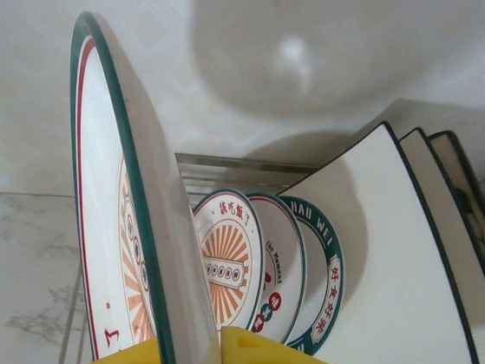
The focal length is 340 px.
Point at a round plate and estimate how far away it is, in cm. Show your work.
Position in the image: (317, 314)
Edge pixels: (310, 204), (317, 349)
Apparent size = √((317 − 310)² + (349 − 204)²) = 145 px
Physical size ≈ 13.2 cm
Distance = focal length × physical size / apparent size = 340 × 13.2 / 145 = 31.0 cm
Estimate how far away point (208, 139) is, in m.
0.366
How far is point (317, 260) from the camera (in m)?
0.323
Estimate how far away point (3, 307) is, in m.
0.389
